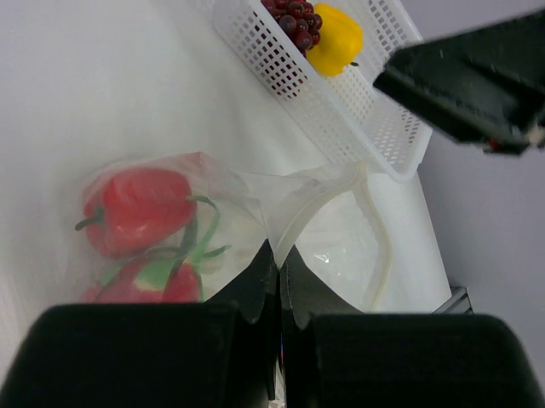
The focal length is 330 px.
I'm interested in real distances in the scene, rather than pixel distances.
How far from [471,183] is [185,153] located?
1.701 feet

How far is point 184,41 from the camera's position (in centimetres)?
38.9

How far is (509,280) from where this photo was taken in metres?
0.596

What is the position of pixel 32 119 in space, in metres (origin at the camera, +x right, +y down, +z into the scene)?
(-0.212, -0.074, 0.286)

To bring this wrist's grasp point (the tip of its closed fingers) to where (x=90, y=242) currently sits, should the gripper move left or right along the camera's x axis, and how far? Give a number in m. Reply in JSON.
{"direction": "left", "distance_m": 0.168}

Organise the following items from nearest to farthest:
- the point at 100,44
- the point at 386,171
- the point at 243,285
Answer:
the point at 243,285 < the point at 100,44 < the point at 386,171

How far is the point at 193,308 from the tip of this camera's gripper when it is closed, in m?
0.116

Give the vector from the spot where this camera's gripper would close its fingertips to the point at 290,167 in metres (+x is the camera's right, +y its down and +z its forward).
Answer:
(0.018, -0.070, 0.301)

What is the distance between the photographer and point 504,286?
605 mm

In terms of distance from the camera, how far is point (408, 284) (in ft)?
1.833

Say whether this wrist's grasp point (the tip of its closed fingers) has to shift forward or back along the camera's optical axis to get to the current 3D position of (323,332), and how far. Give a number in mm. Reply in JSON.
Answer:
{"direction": "back", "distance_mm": 115}

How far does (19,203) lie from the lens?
271 mm

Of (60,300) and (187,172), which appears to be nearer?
(60,300)

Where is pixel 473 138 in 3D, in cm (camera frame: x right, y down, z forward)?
(13.1, -4.5, 22.1)

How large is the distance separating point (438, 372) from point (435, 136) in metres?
0.685

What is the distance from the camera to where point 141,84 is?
1.146 feet

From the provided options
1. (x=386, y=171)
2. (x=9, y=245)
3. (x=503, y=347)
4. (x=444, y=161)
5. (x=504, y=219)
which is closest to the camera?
(x=503, y=347)

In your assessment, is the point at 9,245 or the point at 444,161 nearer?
the point at 9,245

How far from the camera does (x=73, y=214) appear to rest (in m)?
0.292

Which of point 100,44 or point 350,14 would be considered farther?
point 350,14

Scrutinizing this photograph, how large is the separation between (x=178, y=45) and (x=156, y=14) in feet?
0.133

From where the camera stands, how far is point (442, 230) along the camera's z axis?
0.668 metres

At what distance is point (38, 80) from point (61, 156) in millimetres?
72

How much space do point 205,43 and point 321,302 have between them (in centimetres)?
40.5

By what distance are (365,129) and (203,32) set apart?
0.290 m

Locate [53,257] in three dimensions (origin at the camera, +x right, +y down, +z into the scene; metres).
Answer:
(-0.188, 0.045, 0.277)

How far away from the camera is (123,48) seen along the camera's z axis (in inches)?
13.59
